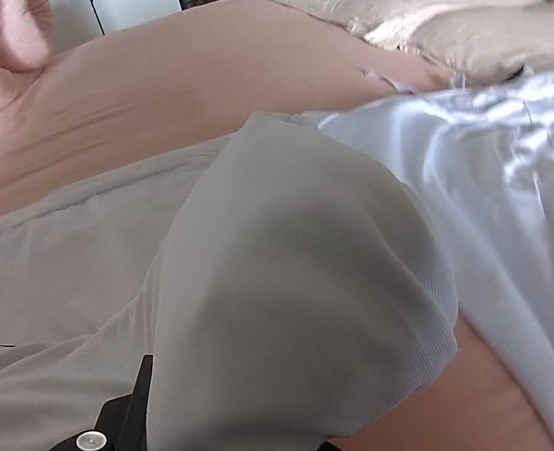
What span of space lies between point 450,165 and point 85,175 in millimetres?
306

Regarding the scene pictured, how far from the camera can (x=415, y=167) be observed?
0.807 ft

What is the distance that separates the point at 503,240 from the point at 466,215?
29 millimetres

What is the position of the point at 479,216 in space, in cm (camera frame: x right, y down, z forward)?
(11.8, -0.8, 20.2)

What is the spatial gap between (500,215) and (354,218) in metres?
0.169

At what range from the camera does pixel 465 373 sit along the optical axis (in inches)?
6.13

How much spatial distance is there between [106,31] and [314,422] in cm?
190.1

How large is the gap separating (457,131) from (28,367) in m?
0.325

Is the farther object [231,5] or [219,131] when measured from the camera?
[231,5]

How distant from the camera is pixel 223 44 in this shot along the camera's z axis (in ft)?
1.934

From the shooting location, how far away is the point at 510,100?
294 mm

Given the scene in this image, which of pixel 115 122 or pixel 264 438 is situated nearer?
pixel 264 438

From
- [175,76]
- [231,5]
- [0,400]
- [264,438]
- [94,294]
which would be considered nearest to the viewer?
[264,438]

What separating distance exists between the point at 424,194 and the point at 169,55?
1.707 feet

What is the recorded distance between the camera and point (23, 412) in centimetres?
14.2

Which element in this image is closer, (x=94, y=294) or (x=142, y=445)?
(x=142, y=445)

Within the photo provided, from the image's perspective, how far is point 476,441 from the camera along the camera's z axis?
131 millimetres

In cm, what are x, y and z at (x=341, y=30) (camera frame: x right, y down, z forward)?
(12.0, -32.1, 58.1)

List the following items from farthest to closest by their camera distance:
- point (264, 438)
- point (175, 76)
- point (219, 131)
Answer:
point (175, 76)
point (219, 131)
point (264, 438)

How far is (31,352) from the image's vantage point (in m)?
0.173

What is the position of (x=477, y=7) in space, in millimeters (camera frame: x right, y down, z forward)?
(330, -338, 475)

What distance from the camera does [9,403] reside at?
144mm

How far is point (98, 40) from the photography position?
887 millimetres
